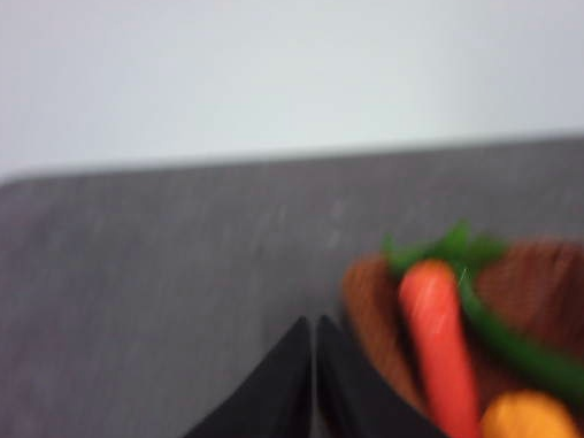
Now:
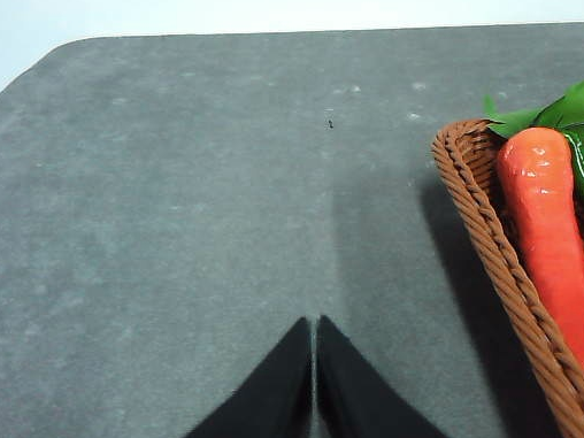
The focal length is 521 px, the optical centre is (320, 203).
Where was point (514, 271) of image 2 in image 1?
hidden
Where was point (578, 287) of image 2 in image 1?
[467, 408]
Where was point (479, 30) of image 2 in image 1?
[390, 153]
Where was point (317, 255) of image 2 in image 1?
hidden
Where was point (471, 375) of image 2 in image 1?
out of view
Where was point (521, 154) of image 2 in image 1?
[415, 288]
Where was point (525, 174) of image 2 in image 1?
[419, 306]
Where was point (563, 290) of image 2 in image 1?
[454, 413]
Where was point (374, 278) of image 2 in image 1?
hidden
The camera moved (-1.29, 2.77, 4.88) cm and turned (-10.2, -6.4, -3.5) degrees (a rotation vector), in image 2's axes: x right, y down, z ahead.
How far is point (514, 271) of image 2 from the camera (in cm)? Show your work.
In image 1: hidden, so can't triangulate
Estimated depth ≈ 21.7 cm
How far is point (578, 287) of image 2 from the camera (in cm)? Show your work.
In image 1: (467, 408)
Lens distortion: small
Without the rotation = (467, 408) rotated by (10.2, 6.4, 3.5) degrees = (512, 322)
Parallax in x = 512 - 578 = -66 px
Pixels from centre = 512 - 320 = 192 px
Depth = (focal length * move right - pixels from centre * move ahead) / parallax = (521 * (-1.29) - 192 * 4.88) / (-66) = (-672.09 - 936.96) / (-66) = -1609.05 / (-66) = 24.4 cm
